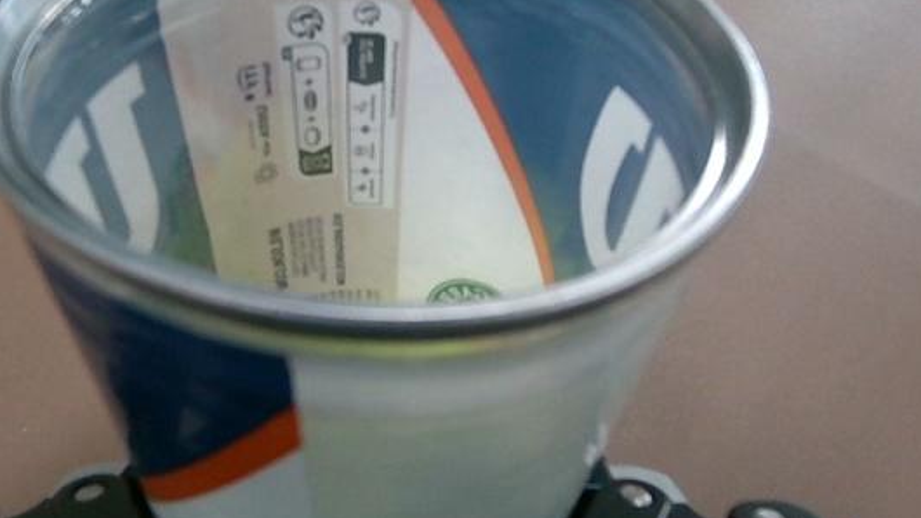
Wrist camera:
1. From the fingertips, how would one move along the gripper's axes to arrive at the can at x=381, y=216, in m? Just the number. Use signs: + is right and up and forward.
[0.001, 0.055, 0.004]
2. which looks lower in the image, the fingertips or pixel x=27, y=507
pixel x=27, y=507
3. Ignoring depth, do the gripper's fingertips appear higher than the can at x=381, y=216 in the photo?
no
